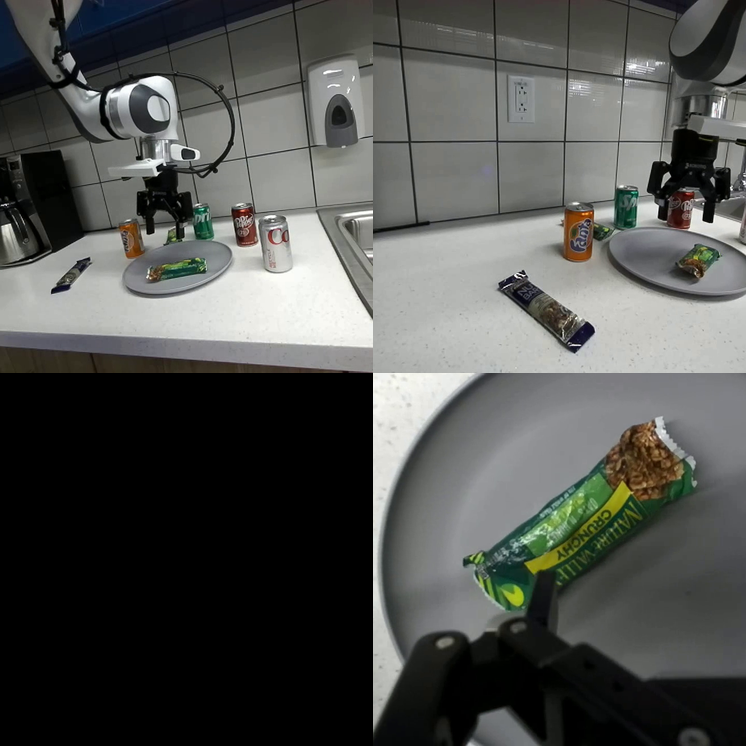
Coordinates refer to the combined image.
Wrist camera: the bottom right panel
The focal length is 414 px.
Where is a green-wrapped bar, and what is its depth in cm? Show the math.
Position in the image: (581, 524)
Edges: (484, 592), (679, 445)
Span in the image = √((679 − 484)² + (592 − 445)²) = 244 px
Real span ≈ 13.0 cm
Distance = focal length × real span ÷ span in the image = 414 × 13.0 ÷ 244 = 22.1 cm
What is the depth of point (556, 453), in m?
0.229
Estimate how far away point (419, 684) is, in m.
0.090
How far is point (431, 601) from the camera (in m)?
0.237
